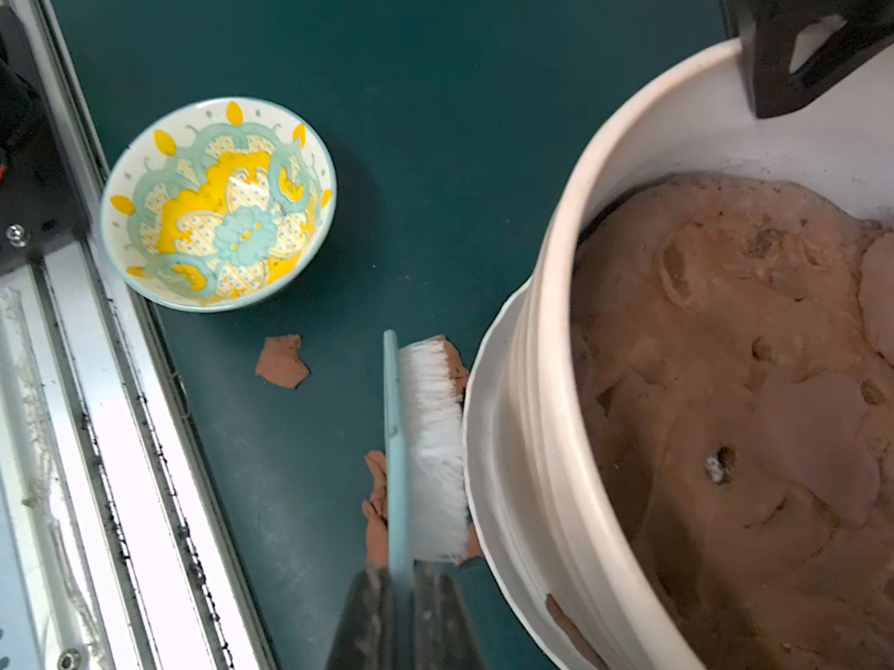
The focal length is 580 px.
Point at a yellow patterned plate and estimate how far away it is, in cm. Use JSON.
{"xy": [220, 196], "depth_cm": 37.0}
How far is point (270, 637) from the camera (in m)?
0.280
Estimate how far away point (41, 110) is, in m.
0.401
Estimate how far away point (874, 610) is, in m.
0.173
